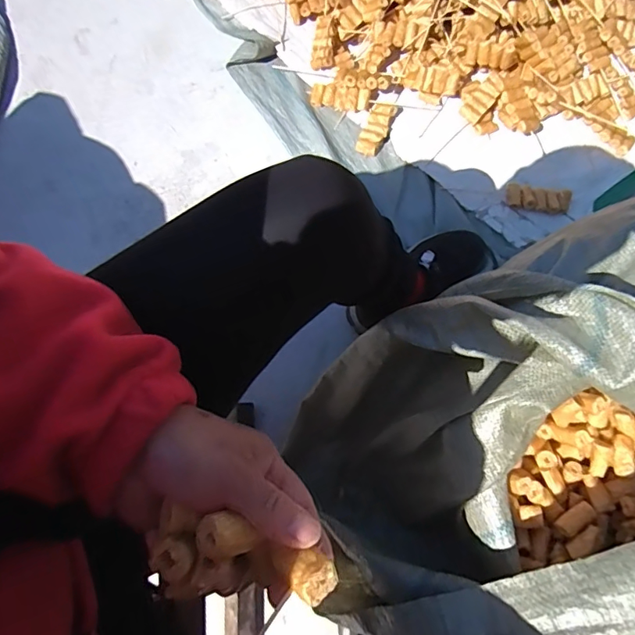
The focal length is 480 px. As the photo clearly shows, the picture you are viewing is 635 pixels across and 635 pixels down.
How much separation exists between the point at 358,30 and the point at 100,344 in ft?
2.764

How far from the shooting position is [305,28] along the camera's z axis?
2.964ft

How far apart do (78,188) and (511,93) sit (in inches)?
31.79

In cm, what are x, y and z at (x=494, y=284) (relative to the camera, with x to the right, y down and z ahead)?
(21.6, -4.3, 58.6)

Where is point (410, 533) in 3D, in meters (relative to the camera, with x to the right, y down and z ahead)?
(0.124, 0.278, 0.679)

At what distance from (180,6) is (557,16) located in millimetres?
764

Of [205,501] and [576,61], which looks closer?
[205,501]

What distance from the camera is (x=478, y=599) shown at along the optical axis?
1.577 ft

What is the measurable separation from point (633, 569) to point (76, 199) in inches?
37.16

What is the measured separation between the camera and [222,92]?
908 mm

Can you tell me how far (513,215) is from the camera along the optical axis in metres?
0.810

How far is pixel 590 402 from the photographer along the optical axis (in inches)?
21.38

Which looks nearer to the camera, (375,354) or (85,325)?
(85,325)

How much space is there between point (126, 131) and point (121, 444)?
2.632 ft

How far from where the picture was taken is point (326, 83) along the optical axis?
0.892m

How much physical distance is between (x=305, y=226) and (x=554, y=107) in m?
0.702

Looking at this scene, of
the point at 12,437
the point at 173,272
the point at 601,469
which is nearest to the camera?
the point at 12,437

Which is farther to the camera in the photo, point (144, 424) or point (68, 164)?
point (68, 164)

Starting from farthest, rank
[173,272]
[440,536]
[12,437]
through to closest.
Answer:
[440,536] > [173,272] > [12,437]

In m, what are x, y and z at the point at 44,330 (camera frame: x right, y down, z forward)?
(-0.153, 0.005, 0.277)

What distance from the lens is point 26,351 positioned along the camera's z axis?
27.0 centimetres

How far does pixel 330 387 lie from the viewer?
0.661 metres

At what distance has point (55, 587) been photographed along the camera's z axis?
11.84 inches
